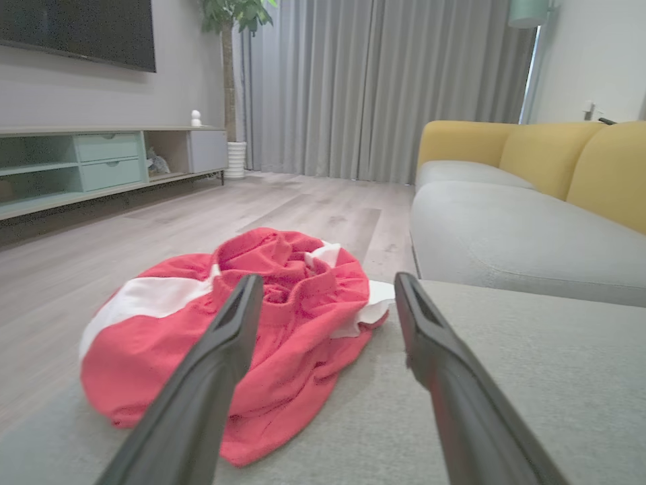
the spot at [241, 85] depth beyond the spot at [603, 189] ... 2.55 m.
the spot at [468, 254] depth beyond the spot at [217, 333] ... 0.63 m.
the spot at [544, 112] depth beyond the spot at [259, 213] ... 0.51 m.
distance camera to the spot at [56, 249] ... 1.43 m.
